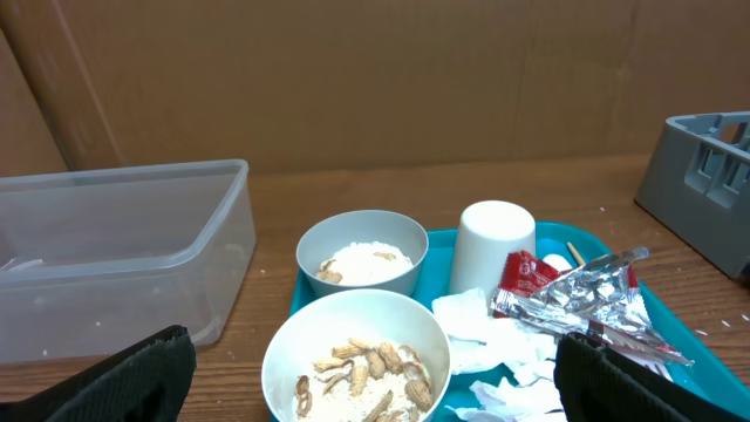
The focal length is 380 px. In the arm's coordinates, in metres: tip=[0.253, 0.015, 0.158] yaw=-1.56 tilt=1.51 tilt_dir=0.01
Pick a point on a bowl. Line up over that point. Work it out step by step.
Bowl: at (370, 314)
Where the gripper would land: below the image
Error right in the image ≈ -0.009 m
Error up in the image ≈ 0.151 m
Image right, in the arm's axes = (cos(yaw), sin(yaw)) = (cos(-1.56), sin(-1.56)) = (0.011, -1.000)
Image up, in the arm's axes = (-sin(yaw), cos(yaw)) = (1.000, 0.011)
Move = error right × image right + error up × image up = -0.009 × (0.011, -1.000) + 0.151 × (1.000, 0.011) = (0.151, 0.011) m
Target = tip + move = (0.253, 0.015) + (0.151, 0.011) = (0.404, 0.026) m
Distance to move = √(0.151² + 0.011²) = 0.151 m
Lined up before moving (within 0.02 m)? 0.151 ≥ 0.02, so no
